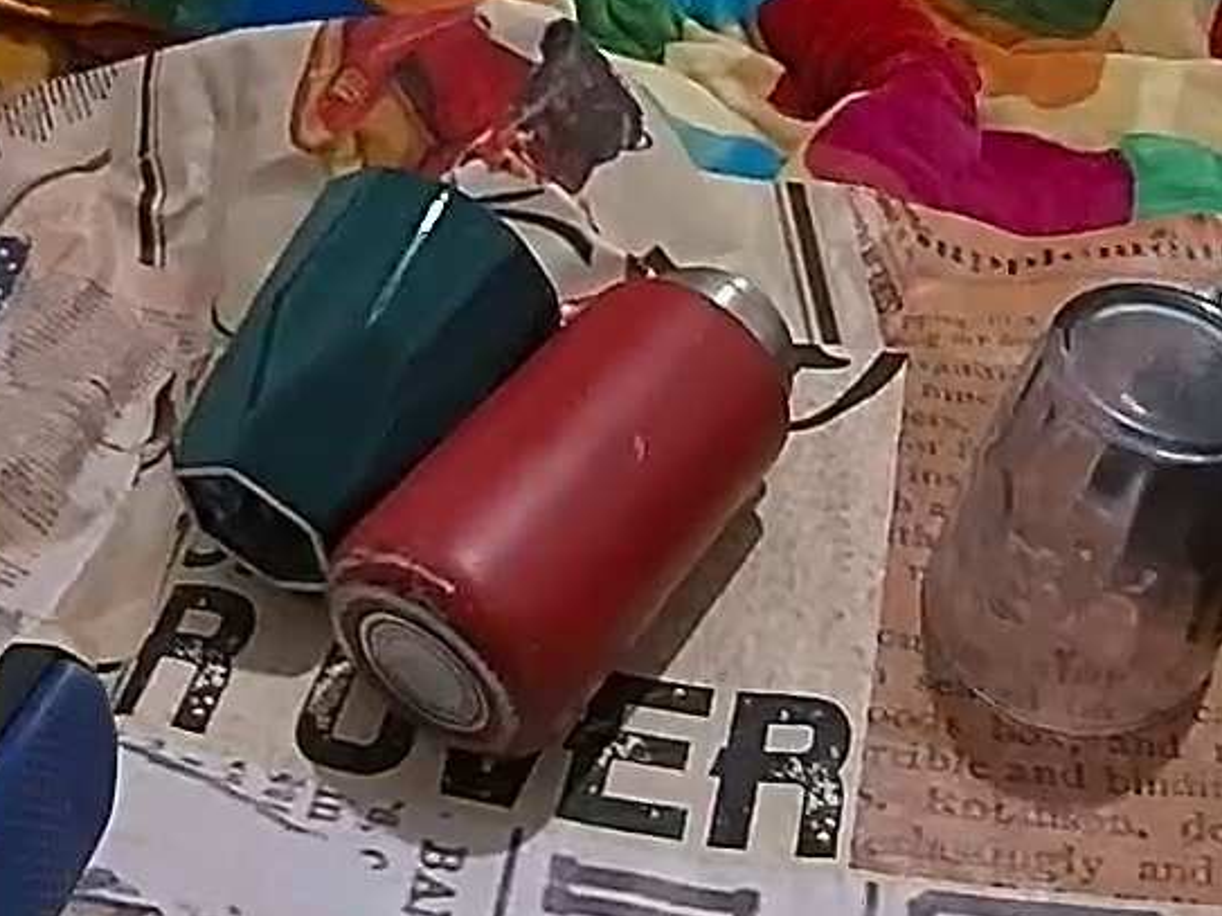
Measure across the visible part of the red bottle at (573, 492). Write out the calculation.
Physical size ≈ 5.8 cm
Endpoints: (484, 403), (673, 592)
Size in pixels = √((673 − 484)² + (592 − 403)²) = 267 px
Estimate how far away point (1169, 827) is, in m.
0.278
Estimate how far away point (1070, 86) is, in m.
0.728
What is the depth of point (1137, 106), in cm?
71.4
